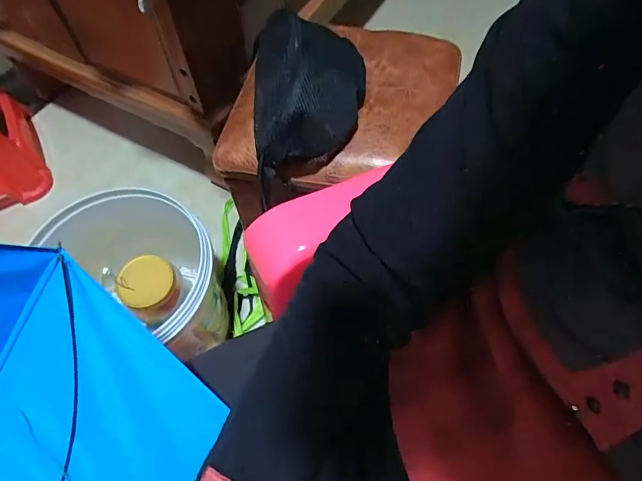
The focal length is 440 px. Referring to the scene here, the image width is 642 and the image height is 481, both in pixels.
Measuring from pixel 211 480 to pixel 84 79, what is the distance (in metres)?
0.806

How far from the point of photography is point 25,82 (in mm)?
1018

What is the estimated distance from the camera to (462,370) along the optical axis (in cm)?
24.3

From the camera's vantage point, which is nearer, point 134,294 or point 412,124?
point 412,124

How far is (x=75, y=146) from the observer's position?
1.003 meters

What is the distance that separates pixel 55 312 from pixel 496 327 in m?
0.286

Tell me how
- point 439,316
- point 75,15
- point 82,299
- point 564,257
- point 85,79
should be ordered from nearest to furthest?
1. point 564,257
2. point 439,316
3. point 82,299
4. point 75,15
5. point 85,79

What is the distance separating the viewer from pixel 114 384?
0.310 meters

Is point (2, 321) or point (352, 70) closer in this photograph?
point (2, 321)

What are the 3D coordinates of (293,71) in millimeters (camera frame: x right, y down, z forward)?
(-33, -202, 521)

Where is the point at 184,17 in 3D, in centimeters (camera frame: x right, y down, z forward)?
(-23.3, -38.1, 74.6)

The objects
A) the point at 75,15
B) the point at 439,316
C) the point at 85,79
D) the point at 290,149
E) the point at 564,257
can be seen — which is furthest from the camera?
the point at 85,79

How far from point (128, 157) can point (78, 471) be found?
81.8 centimetres

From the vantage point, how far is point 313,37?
59.6cm

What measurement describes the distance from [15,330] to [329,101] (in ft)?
1.330

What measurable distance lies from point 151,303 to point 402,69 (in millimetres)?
518

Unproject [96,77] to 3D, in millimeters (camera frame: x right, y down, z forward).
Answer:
(-411, -298, 797)

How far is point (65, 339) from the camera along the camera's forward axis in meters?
0.306

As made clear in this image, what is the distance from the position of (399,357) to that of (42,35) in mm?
922

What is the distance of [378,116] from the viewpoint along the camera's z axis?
582mm

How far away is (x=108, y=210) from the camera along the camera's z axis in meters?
0.667

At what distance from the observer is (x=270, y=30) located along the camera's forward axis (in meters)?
0.627

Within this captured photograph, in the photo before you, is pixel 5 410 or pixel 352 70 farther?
pixel 352 70
